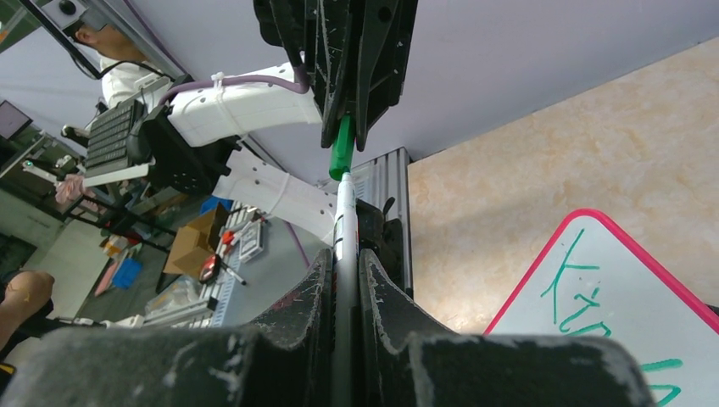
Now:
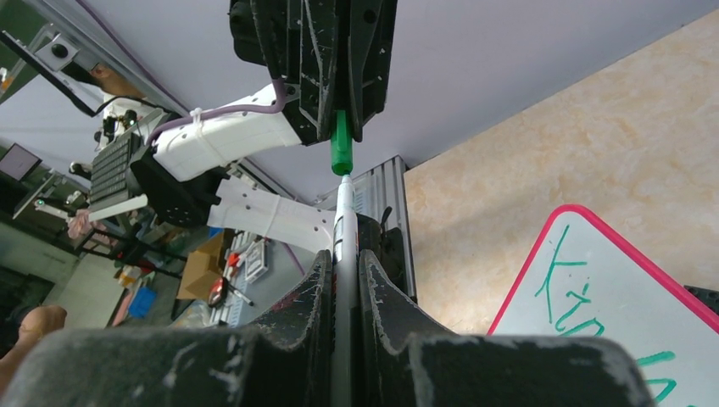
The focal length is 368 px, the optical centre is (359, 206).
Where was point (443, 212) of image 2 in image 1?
[445, 207]
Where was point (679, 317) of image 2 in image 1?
[691, 327]
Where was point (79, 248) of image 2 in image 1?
[66, 213]
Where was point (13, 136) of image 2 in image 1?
[4, 92]
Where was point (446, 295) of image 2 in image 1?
[442, 289]
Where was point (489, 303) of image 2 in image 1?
[486, 300]
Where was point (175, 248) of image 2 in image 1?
[164, 221]
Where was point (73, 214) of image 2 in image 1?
[62, 178]
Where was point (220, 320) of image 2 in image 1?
[211, 297]
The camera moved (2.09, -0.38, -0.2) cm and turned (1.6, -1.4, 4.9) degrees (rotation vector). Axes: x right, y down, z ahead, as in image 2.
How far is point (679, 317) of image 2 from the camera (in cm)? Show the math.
Match in image 1: (691, 327)
Lens distortion: small
With the camera's turn undone = (691, 327) rotated by (-1.6, 1.4, -4.9) degrees = (721, 311)
Shift in x = 721 − 679 = 42 px
Pixels from centre = 721 − 359 = 362 px
Depth = (focal length × move right − pixels from centre × move ahead) / shift = (368 × 2.09 − 362 × (-0.2)) / 42 = (769.12 − (-72.4)) / 42 = 841.52 / 42 = 20.0 cm
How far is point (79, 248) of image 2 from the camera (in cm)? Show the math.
Match in image 1: (66, 213)
Lens distortion: small
With the camera's turn undone = (66, 213) rotated by (-1.6, 1.4, -4.9) degrees = (82, 247)
Shift in x = 82 − 79 = 3 px, too small to triangulate
Depth by eye ≈ 276.5 cm
